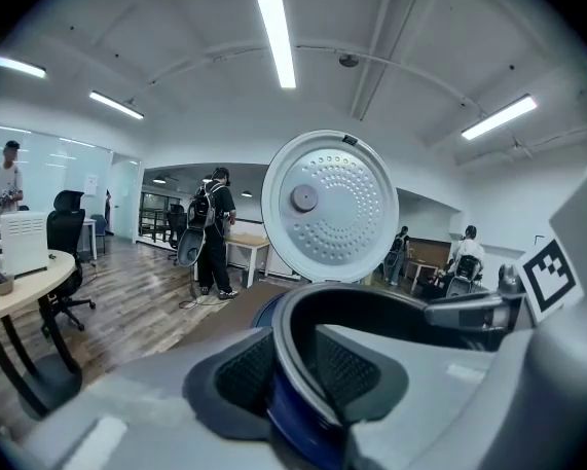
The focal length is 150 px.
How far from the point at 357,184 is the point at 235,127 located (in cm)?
364.6

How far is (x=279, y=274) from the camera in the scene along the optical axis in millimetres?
2889

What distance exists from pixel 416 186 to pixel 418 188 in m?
0.060

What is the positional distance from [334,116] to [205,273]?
3525mm

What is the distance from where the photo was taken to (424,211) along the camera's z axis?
12.192ft

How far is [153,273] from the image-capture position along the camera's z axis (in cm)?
192.6

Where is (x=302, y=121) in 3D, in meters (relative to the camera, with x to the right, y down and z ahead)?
(0.184, -2.216, 2.707)

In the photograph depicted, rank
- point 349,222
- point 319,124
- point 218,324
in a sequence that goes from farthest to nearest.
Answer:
point 319,124
point 218,324
point 349,222

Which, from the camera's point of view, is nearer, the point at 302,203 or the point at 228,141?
the point at 302,203

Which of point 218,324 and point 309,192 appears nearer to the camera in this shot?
point 309,192

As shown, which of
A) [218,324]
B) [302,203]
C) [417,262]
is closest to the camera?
[302,203]

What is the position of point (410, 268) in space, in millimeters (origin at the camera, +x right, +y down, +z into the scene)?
(3509, 952, 3937)

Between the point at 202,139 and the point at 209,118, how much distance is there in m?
0.515

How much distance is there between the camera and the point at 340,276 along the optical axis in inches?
10.07

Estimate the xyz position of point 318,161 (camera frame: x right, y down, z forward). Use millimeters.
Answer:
(41, -124, 250)

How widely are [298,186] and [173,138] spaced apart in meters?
4.796

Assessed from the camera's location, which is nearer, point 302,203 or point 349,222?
point 302,203

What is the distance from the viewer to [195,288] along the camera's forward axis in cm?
184.4

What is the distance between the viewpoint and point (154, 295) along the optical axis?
141.1cm

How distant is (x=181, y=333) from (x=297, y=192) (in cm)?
155.8

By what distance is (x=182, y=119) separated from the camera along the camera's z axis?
295.4cm

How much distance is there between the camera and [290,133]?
2.763 m

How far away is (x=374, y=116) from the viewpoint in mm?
2435
